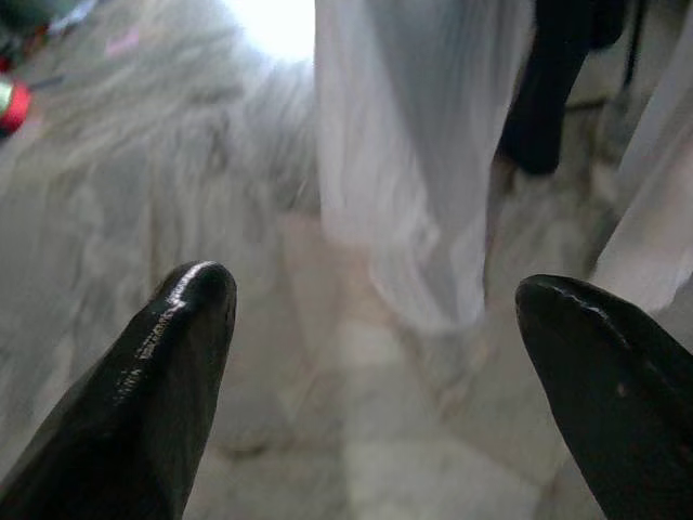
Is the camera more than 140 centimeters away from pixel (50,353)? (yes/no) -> no
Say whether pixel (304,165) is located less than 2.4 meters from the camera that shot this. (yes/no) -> yes
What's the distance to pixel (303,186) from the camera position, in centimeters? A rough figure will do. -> 100 centimeters
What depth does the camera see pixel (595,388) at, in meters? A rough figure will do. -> 0.07 meters
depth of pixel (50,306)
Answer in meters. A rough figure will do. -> 0.95 meters
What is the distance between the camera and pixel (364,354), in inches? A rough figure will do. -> 31 inches
